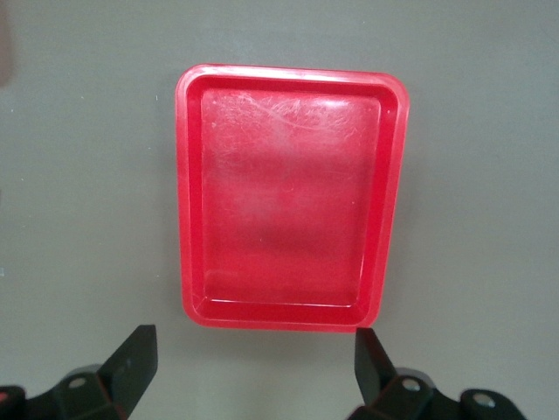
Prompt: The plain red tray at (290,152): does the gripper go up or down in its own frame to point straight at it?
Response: up

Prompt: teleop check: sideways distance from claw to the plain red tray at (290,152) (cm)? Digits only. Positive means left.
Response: -2.4

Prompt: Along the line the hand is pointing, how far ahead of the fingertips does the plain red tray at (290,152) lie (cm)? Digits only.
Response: 27.2

